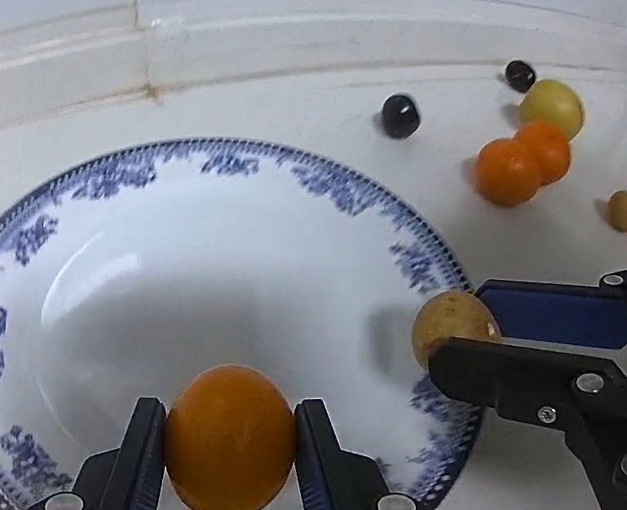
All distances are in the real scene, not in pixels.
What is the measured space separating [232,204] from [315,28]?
186 millimetres

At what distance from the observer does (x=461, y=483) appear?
0.525 feet

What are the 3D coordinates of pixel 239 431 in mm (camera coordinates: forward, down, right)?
(99, 37, -15)

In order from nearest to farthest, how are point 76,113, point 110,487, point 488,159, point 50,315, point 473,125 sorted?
point 110,487, point 50,315, point 488,159, point 76,113, point 473,125

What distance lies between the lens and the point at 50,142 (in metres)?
0.269

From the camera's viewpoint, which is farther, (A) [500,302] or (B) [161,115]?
(B) [161,115]

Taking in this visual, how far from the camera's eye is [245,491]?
9.7cm

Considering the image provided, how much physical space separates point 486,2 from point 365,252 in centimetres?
34.3

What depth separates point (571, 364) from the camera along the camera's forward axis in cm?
10.7

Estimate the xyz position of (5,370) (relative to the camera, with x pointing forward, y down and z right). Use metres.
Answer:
(0.153, 0.041, -0.110)

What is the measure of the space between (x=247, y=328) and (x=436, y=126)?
0.217 meters

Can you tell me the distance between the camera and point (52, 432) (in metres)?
0.143

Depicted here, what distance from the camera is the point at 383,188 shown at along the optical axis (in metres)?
0.249

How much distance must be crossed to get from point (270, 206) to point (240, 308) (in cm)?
6.2

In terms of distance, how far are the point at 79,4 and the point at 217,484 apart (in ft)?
0.974

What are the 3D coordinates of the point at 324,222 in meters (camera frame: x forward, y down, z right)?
(0.235, -0.015, 0.005)

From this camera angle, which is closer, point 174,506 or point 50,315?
point 174,506

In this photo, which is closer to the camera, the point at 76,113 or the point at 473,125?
the point at 76,113

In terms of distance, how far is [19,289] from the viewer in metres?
0.180

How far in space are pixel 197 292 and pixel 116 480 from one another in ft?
0.409

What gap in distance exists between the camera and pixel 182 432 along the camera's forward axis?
0.099m

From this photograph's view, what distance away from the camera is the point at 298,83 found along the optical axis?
35.2cm

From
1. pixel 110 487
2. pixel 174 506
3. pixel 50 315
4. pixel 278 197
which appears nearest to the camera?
pixel 110 487
